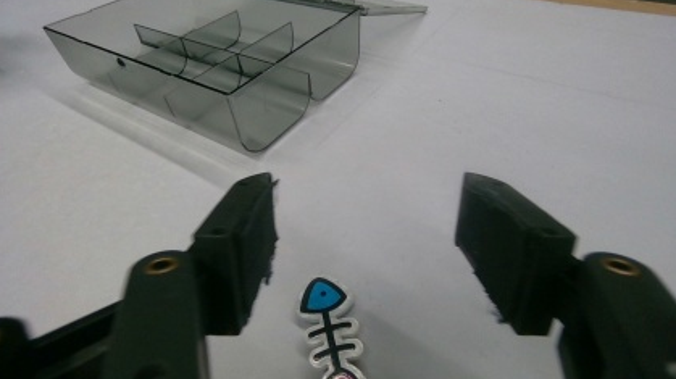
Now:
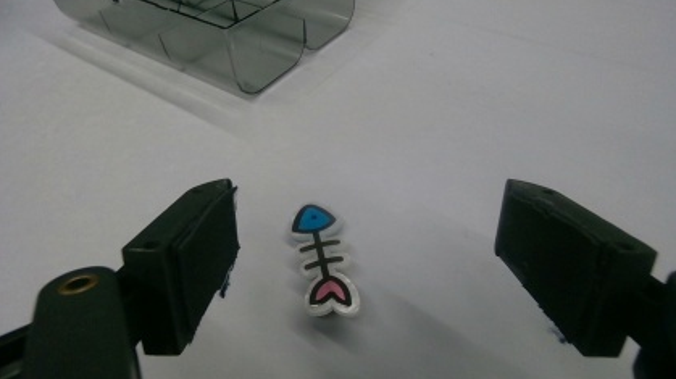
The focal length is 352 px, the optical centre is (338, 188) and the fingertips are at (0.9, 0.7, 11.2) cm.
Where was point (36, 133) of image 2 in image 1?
[42, 200]
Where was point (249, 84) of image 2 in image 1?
[254, 141]
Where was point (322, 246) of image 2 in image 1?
[332, 329]
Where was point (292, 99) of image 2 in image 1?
[299, 155]
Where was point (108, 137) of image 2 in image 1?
[113, 204]
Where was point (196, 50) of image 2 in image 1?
[200, 108]
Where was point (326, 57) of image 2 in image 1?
[332, 107]
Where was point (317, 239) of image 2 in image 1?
[327, 322]
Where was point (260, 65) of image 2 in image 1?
[265, 120]
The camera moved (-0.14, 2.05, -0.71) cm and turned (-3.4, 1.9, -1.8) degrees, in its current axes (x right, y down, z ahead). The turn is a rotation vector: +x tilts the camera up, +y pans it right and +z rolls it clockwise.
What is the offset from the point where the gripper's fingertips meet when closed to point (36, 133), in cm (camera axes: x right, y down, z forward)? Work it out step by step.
Same point in image 1: (42, 200)
Lens distortion: small
With the camera's turn undone = (42, 200) rotated by (3.4, -1.9, 1.8) degrees = (21, 169)
Disparity in y = 169 - 133 = 36 px
Pixels from centre = 169 - 188 = -19 px
Depth = (focal length * move down - pixels from centre * move ahead) / disparity = (352 * 2.05 - (-19) * (-0.71)) / 36 = (721.6 - 13.49) / 36 = 708.11 / 36 = 19.7 cm
Right of the camera ≈ -17.1 cm
Down from the camera ≈ -3.1 cm
From the fingertips = (right, down, depth) - fingertips = (-17.1, -3.1, 19.7) - (0.9, 0.7, 11.2) = (-18.0, -3.8, 8.5) cm
If I closed now, would that point be between the fingertips? no
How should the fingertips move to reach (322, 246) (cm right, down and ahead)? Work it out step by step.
Same point in image 1: (332, 329)
Lens distortion: small
With the camera's turn undone = (332, 329) rotated by (3.4, -1.9, 1.8) degrees = (317, 305)
Disparity in y = 305 - 246 = 59 px
Pixels from centre = 305 - 188 = 117 px
Depth = (focal length * move down - pixels from centre * move ahead) / disparity = (352 * 2.05 - 117 * (-0.71)) / 59 = (721.6 - (-83.07)) / 59 = 804.67 / 59 = 13.6 cm
Right of the camera = (x - centre x) * depth / focal length = (322 - 338) * 13.6 / 352 = -0.6 cm
Down from the camera = (y - centre y) * depth / focal length = (246 - 188) * 13.6 / 352 = 2.2 cm
From the fingertips = (right, down, depth) - fingertips = (-0.6, 2.2, 13.6) - (0.9, 0.7, 11.2) = (-1.5, 1.5, 2.4) cm
If I closed now, would that point be between the fingertips? no
